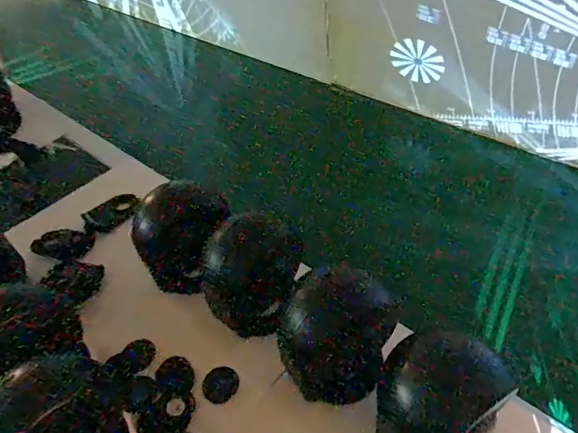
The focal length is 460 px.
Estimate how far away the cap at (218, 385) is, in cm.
48.9
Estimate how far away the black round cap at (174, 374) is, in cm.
49.6
